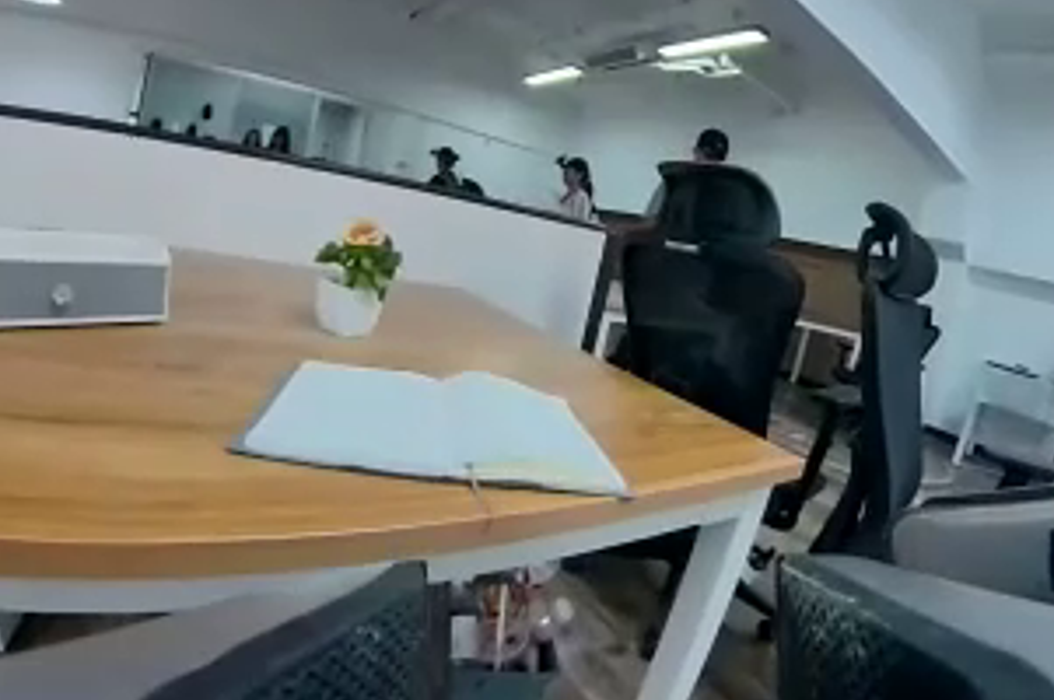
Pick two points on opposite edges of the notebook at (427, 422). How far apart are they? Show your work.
True size ≈ 29.0 cm
Edges: (268, 407), (592, 439)
Size in pixels = √((592 - 268)² + (439 - 407)²) = 326 px
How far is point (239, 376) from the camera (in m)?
0.444
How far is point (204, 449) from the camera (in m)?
0.312
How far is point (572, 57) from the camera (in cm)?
570.9
